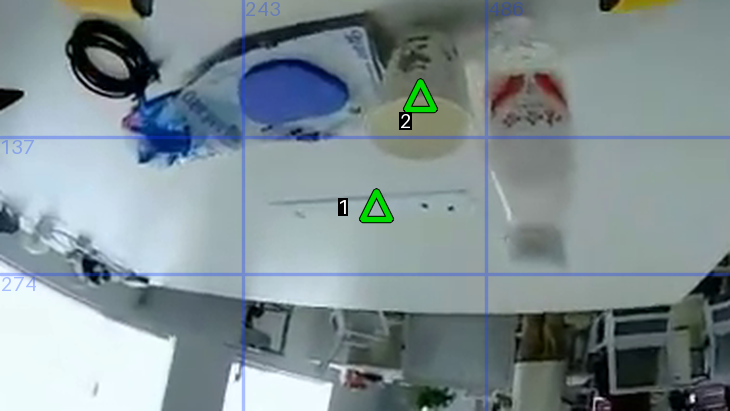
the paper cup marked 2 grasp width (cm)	5.4
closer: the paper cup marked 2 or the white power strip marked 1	paper cup
